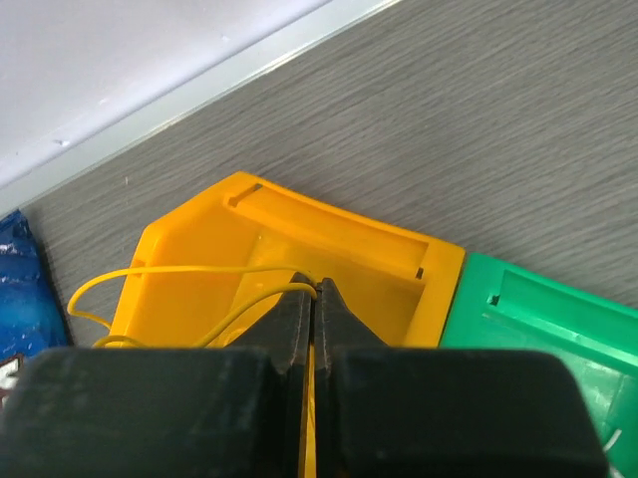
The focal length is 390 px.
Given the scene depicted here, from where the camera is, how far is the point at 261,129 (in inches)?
9.33

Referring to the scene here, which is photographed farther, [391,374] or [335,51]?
[335,51]

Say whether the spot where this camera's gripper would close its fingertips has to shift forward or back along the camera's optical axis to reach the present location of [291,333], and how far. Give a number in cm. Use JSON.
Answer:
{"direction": "back", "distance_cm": 5.9}

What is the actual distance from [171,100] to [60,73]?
0.065 m

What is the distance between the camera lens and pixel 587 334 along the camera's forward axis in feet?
0.468

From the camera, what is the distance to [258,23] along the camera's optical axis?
0.819ft

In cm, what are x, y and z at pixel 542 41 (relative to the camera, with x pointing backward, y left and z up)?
(-20.1, -11.6, 10.3)

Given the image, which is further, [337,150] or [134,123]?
[134,123]

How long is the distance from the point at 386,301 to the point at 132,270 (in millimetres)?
119

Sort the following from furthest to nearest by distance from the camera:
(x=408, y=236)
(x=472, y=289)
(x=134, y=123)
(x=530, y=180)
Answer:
(x=134, y=123) → (x=530, y=180) → (x=408, y=236) → (x=472, y=289)

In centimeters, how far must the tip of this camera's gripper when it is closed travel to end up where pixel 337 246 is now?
2.7

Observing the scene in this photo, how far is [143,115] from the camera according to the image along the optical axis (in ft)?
0.893

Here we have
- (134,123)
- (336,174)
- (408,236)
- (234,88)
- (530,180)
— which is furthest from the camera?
(134,123)

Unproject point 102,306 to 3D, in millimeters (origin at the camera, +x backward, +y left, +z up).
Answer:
(-252, 142, -44)

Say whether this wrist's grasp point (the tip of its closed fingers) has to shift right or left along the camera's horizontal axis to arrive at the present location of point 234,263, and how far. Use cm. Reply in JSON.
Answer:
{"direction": "left", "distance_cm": 4.2}

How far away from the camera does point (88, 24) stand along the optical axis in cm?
21.0

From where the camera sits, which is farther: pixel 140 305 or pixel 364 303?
pixel 364 303

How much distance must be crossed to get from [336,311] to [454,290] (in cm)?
6.3

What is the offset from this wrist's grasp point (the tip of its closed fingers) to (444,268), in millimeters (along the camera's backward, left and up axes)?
(-7, -52, 6)

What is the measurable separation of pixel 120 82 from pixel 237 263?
0.155m

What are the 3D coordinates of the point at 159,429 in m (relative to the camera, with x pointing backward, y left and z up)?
(-0.031, 0.013, -0.015)

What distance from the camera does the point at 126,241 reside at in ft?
0.831

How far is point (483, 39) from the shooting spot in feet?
0.685

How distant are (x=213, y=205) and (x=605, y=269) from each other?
0.185m

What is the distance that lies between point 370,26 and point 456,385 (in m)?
0.238

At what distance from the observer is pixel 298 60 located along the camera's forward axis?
0.776 ft

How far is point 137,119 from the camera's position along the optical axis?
0.896 ft
